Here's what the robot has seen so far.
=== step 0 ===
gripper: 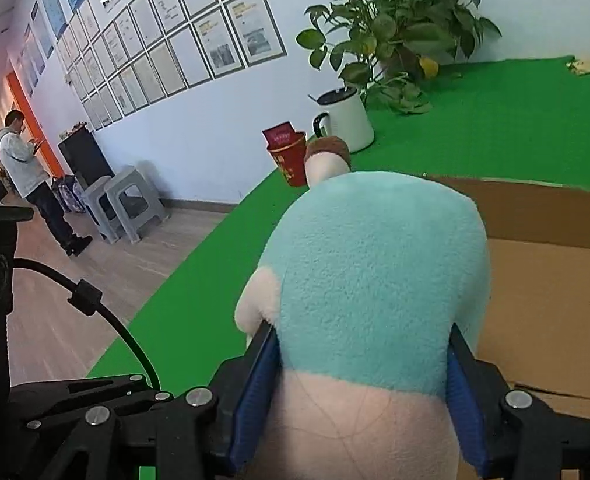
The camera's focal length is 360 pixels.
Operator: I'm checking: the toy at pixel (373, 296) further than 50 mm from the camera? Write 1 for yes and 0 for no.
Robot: 1
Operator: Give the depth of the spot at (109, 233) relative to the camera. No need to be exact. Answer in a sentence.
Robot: The depth at the spot at (109, 233) is 2377 mm.
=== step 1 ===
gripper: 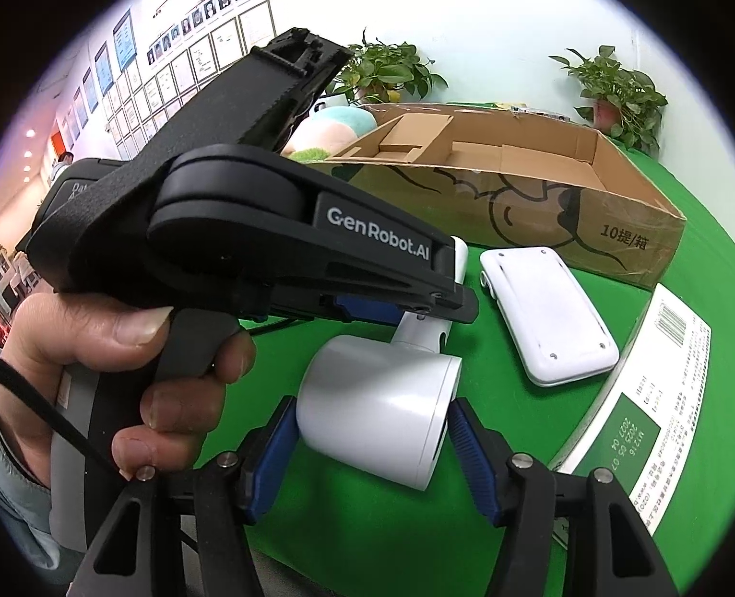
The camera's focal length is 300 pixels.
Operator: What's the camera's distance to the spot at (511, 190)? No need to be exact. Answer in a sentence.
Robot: The spot at (511, 190) lies at roughly 173 mm from the camera.
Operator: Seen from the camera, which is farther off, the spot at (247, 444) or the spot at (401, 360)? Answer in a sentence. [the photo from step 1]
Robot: Depth comparison of the spot at (247, 444) and the spot at (401, 360): the farther is the spot at (401, 360).
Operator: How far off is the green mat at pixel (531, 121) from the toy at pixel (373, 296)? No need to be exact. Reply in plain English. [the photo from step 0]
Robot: Straight-line distance, the toy at pixel (373, 296) to the green mat at pixel (531, 121): 560 mm.
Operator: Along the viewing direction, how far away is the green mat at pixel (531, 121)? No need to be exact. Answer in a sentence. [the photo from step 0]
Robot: From the lens, the green mat at pixel (531, 121) is about 473 mm away.
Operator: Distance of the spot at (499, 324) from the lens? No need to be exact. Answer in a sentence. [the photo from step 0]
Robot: Measured from the camera, the spot at (499, 324) is 249 mm away.
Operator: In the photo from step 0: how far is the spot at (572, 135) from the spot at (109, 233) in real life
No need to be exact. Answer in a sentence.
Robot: From the spot at (109, 233) to the spot at (572, 135) it is 2659 mm.
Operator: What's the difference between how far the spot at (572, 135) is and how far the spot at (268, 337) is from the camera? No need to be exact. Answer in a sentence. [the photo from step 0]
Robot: Measured from the camera, the spot at (572, 135) sits behind the spot at (268, 337) by 297 mm.
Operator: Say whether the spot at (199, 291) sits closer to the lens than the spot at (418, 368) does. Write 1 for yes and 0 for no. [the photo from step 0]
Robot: 0
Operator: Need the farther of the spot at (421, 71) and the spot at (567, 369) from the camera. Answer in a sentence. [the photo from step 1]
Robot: For the spot at (421, 71) versus the spot at (567, 369), the deeper object is the spot at (421, 71).
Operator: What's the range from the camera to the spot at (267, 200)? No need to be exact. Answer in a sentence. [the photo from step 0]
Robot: The range from the camera to the spot at (267, 200) is 592 mm.
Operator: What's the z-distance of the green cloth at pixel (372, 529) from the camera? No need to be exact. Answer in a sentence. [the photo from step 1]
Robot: The camera sees the green cloth at pixel (372, 529) at a depth of 96 mm.
